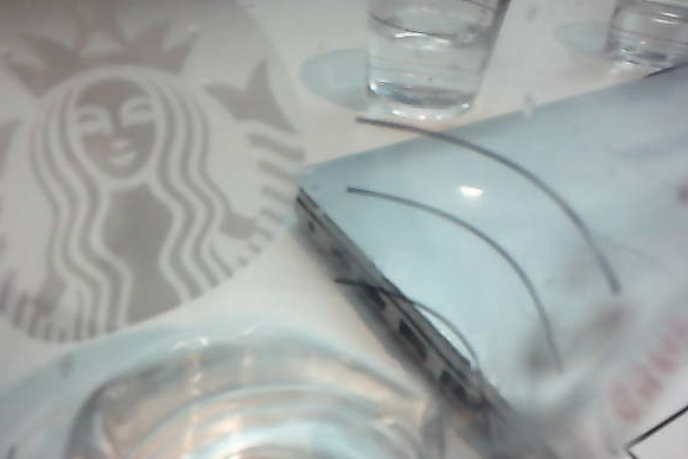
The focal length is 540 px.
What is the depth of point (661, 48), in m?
0.356
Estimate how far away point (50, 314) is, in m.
0.176
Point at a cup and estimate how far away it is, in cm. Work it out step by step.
Location: (431, 46)
Edges: (368, 59), (488, 59)
Span in pixels = 488 − 368 = 120 px
True span ≈ 6.1 cm
Depth = focal length × true span / span in pixels = 540 × 6.1 / 120 = 27.4 cm
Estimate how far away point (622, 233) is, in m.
0.187
